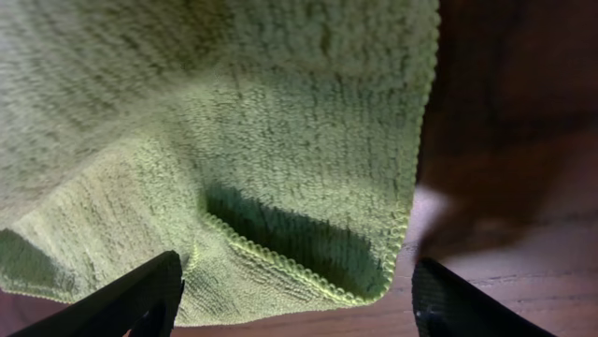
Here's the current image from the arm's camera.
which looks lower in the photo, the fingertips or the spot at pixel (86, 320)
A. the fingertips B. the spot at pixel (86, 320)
B
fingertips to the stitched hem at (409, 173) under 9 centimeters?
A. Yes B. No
A
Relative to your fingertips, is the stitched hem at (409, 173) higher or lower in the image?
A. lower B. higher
B
